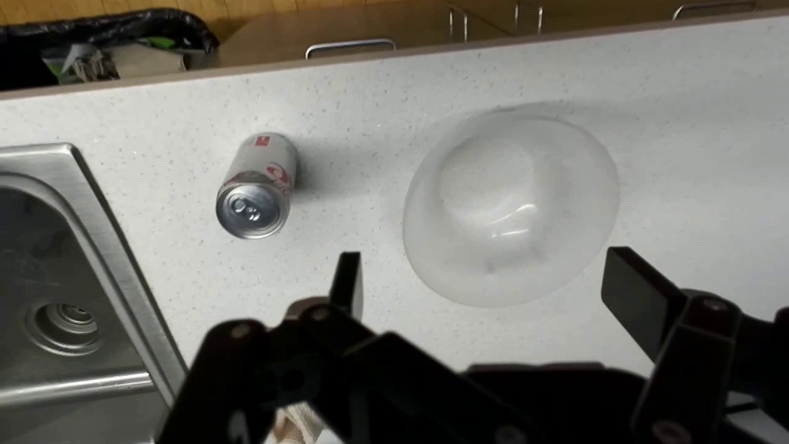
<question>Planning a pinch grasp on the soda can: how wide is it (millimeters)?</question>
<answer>around 51mm</answer>
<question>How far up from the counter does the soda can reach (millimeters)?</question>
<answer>around 106mm</answer>
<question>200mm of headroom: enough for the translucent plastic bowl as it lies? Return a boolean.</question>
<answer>true</answer>
